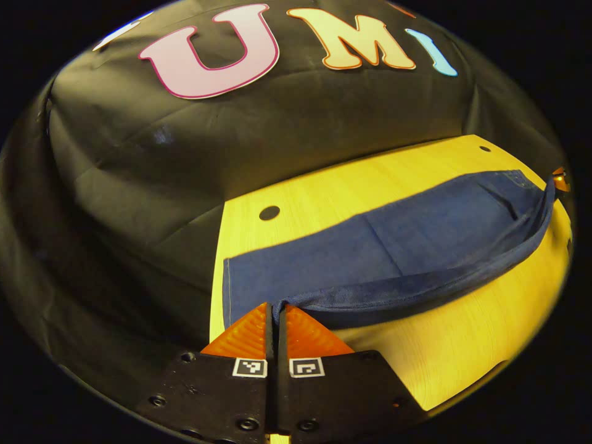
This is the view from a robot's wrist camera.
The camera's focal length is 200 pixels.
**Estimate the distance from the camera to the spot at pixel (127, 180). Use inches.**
15.4 inches

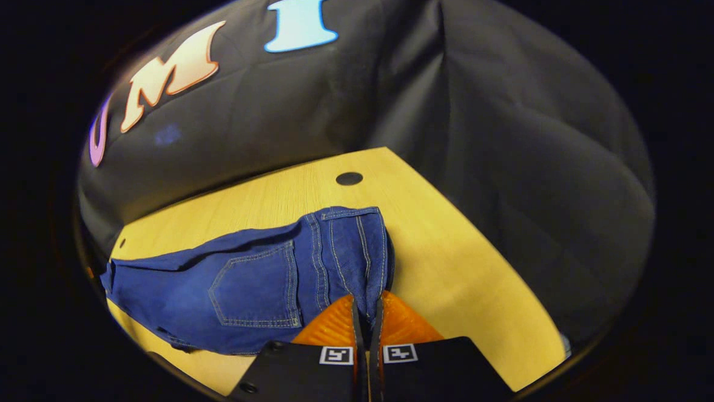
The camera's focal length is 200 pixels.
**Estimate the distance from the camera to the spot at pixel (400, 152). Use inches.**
24.7 inches

